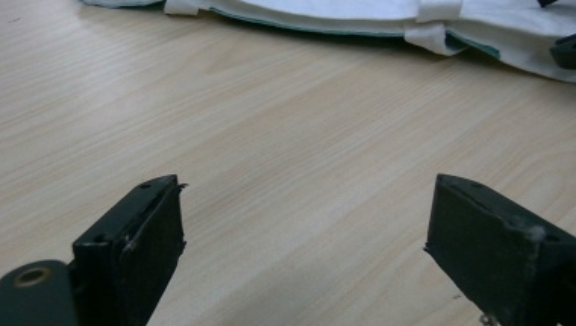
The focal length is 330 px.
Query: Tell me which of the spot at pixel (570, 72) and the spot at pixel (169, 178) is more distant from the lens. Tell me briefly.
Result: That would be the spot at pixel (570, 72).
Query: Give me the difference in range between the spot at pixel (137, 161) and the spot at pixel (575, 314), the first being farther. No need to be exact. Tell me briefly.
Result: Approximately 112 millimetres.
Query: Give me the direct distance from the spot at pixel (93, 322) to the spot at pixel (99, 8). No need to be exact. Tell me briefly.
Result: About 287 millimetres apart.
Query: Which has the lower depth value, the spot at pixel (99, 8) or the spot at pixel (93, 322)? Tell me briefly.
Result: Pretty sure it's the spot at pixel (93, 322).
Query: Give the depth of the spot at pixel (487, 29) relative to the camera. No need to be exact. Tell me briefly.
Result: About 216 millimetres.
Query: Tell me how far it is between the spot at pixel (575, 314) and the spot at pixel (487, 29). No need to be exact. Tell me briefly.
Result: I get 206 millimetres.
